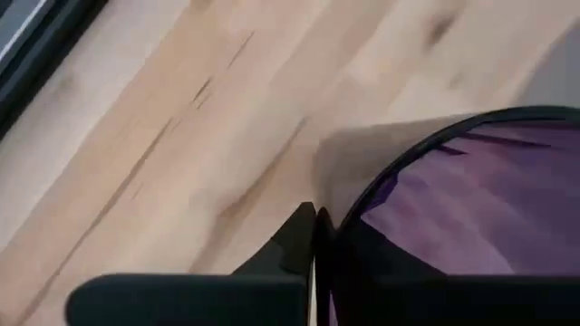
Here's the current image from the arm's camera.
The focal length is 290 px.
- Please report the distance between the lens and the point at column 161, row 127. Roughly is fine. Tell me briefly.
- Close to 0.23 meters.
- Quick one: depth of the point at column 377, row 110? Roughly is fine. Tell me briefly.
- The point at column 377, row 110 sits about 0.23 meters away.
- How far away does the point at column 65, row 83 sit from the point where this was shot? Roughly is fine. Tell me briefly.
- It's 0.24 meters away.
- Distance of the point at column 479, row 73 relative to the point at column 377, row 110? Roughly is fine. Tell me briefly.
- My estimate is 0.09 meters.
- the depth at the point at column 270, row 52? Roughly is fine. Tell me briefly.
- Maybe 0.23 meters.
